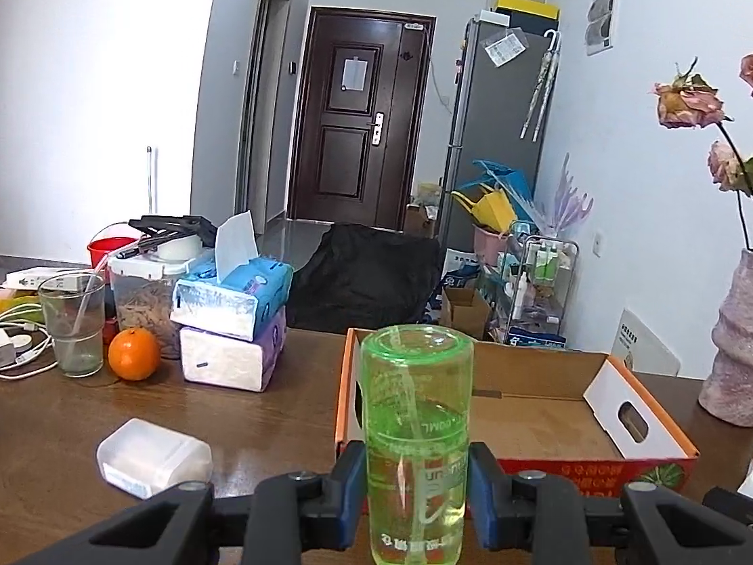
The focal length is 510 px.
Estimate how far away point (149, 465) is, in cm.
35.4
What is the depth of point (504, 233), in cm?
256.5
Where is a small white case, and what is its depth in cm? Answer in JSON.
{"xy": [153, 467], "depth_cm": 35.3}
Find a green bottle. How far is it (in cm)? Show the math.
Location: (417, 440)
Edge pixels: (367, 456), (467, 461)
Apparent size = √((467 - 367)² + (461 - 456)²) = 100 px
Actual size ≈ 2.7 cm
Distance from the camera = focal length × actual size / apparent size = 510 × 2.7 / 100 = 13.8 cm
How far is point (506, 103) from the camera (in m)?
2.86
